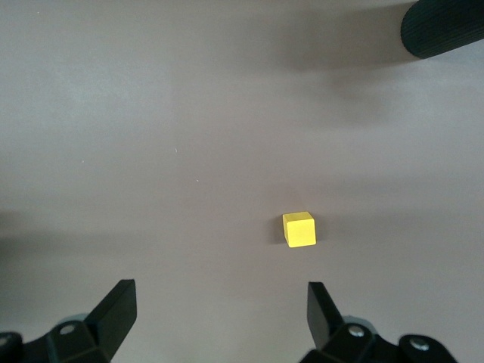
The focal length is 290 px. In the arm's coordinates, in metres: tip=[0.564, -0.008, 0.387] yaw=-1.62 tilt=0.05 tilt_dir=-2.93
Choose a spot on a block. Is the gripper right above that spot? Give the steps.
Block: at (300, 229)
Spot straight below the gripper: (233, 180)
Gap right in the picture ≈ 0.118 m
Gap up in the picture ≈ -0.082 m
Picture right, in the arm's axes = (cos(yaw), sin(yaw)) = (cos(-1.62), sin(-1.62)) = (-0.049, -0.999)
Picture up, in the arm's axes = (-sin(yaw), cos(yaw)) = (0.999, -0.049)
Move = gap right × picture right + gap up × picture up = 0.118 × (-0.049, -0.999) + (-0.082) × (0.999, -0.049) = (-0.088, -0.114) m
Goal = tip + move = (0.564, -0.008) + (-0.088, -0.114) = (0.476, -0.122) m
Length of the move = √((-0.088)² + (-0.114)²) = 0.144 m
Lined up (within 0.02 m)? 0.144 ≥ 0.02, so no
